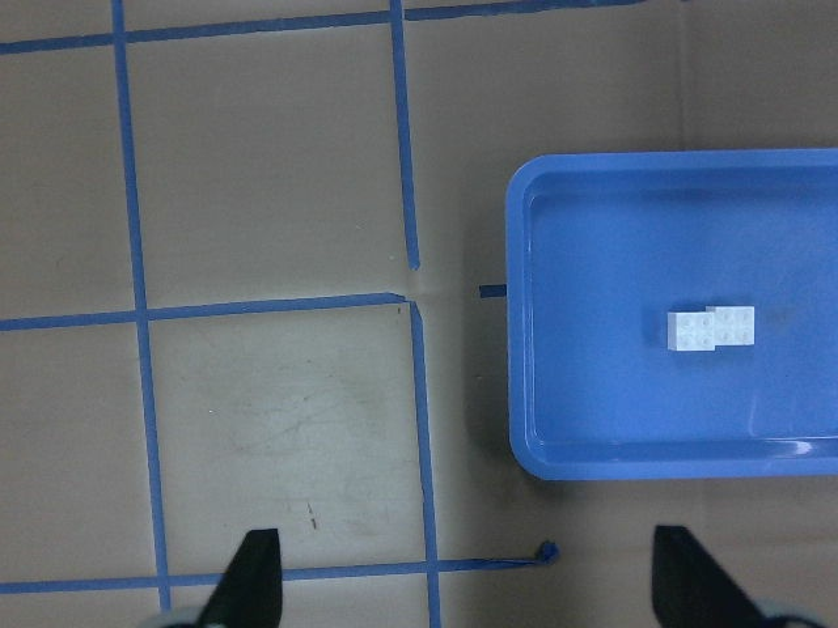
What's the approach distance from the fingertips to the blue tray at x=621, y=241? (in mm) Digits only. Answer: 374
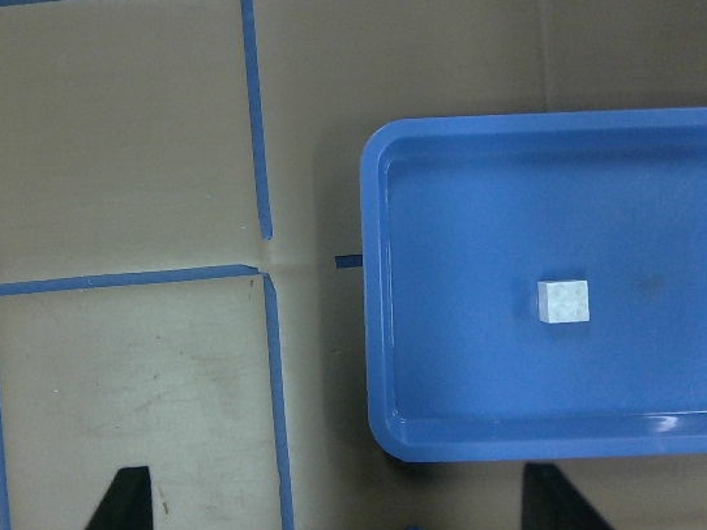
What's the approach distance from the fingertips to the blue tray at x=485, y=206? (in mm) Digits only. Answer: 346
